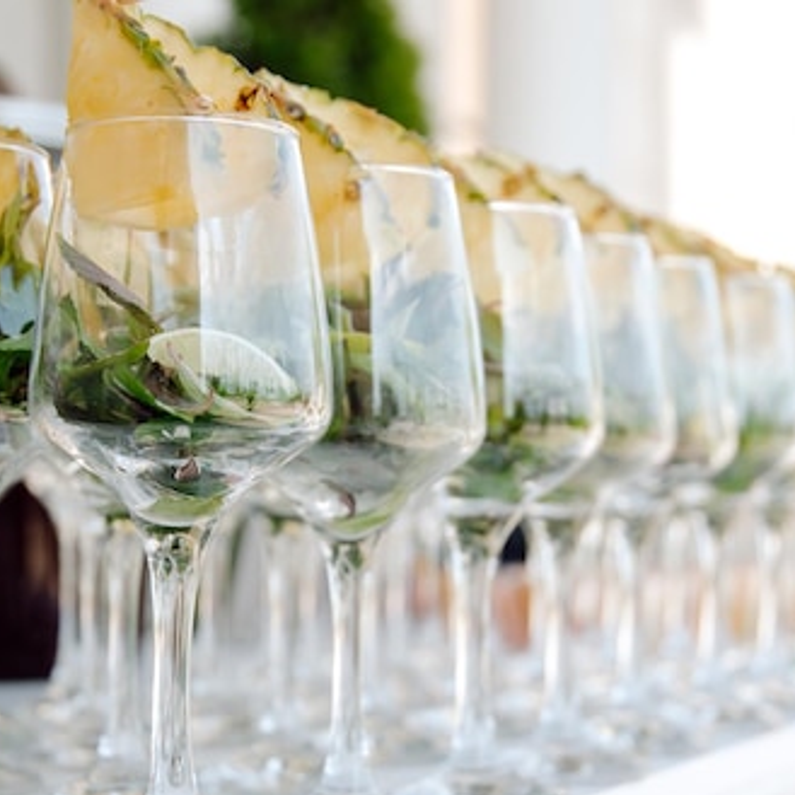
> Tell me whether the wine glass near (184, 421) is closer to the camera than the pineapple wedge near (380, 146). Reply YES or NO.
YES
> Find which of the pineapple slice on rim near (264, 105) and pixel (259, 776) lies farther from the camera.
pixel (259, 776)
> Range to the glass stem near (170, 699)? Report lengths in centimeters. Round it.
69 centimeters
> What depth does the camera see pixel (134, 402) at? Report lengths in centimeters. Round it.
66 centimeters
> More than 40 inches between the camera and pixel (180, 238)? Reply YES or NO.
NO
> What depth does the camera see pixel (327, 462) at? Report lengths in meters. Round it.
0.75 meters
